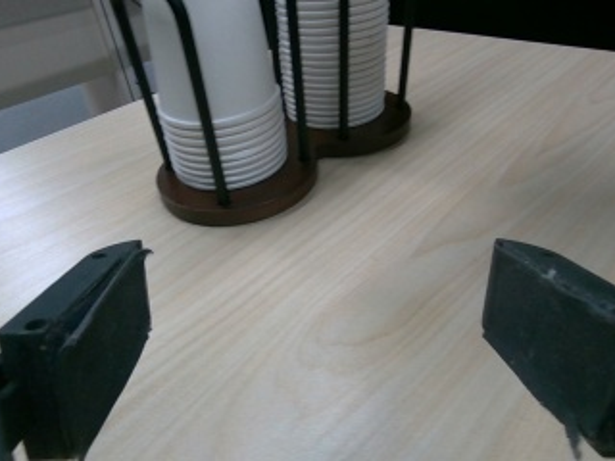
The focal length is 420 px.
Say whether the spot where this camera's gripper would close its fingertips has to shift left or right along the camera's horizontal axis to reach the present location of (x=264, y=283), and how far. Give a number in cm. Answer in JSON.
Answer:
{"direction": "left", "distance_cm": 2.5}

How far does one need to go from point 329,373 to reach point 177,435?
0.061 meters

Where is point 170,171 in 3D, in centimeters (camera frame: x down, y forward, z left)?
(-3.9, 27.0, 9.1)

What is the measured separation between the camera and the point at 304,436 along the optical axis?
0.146m

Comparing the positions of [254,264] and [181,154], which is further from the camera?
[181,154]

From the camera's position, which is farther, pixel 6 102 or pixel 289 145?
pixel 6 102

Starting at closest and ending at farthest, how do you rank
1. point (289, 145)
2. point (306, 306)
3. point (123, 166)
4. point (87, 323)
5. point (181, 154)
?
point (87, 323)
point (306, 306)
point (181, 154)
point (289, 145)
point (123, 166)

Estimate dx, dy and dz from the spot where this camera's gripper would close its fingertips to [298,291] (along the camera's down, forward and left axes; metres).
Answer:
(0.021, 0.086, 0.008)

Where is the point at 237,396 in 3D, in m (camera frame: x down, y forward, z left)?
(0.064, 0.159, 0.027)

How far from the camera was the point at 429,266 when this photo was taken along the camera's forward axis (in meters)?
0.207

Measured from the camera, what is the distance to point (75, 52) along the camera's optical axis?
4.334 feet

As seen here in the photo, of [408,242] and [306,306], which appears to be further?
[408,242]

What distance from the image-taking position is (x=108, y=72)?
142.1 cm

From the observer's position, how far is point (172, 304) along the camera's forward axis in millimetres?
197

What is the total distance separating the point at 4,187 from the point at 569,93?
1.464ft

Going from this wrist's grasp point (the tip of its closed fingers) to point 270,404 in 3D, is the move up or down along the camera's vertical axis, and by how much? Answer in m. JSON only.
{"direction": "down", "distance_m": 0.058}

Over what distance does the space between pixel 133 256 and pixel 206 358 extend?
0.341ft

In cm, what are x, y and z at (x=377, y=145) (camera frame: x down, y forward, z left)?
(-5.9, 29.2, -4.8)

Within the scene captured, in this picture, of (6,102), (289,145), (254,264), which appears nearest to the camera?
(254,264)

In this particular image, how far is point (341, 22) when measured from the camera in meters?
0.240

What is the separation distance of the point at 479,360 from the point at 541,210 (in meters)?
0.110

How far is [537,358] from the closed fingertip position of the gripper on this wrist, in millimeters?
55

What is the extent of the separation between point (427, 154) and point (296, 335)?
0.553 feet

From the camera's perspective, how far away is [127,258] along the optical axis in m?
0.081

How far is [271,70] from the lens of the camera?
23.5 cm

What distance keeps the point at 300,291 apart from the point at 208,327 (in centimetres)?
4.6

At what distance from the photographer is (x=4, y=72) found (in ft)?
3.968
